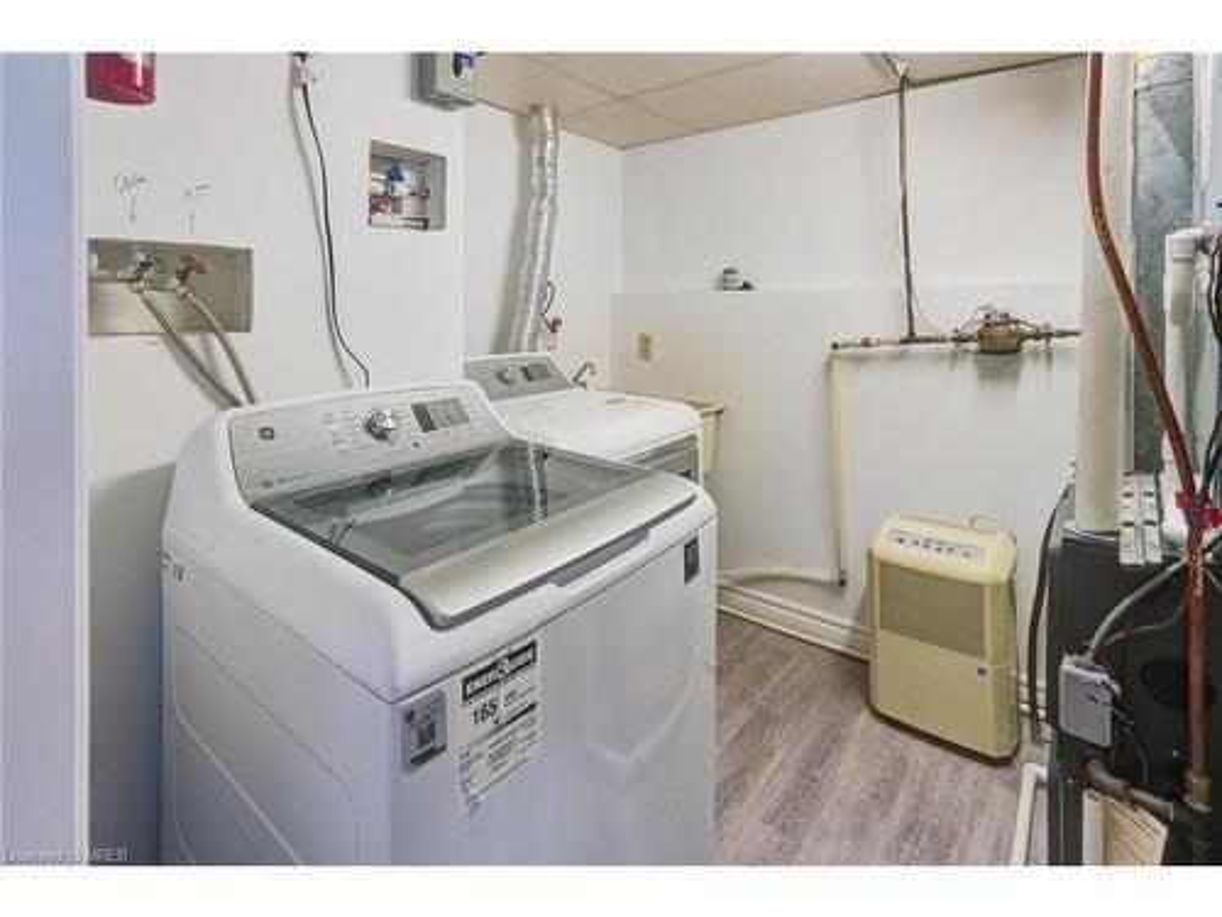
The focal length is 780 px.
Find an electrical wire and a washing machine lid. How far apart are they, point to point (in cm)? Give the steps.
Electrical wire: pixel (328, 238), depth ≈ 159.4 cm
Washing machine lid: pixel (482, 524), depth ≈ 113.7 cm
Offset in the image plane ≈ 67.3 cm
Depth offset = 159.4 − 113.7 = 45.7 cm
Straight-line distance = √(offset in the image plane² + depth offset²) = √(67.3² + 45.7²) = 81.3 cm
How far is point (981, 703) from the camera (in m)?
2.19
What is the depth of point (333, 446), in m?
1.31
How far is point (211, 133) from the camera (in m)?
1.39
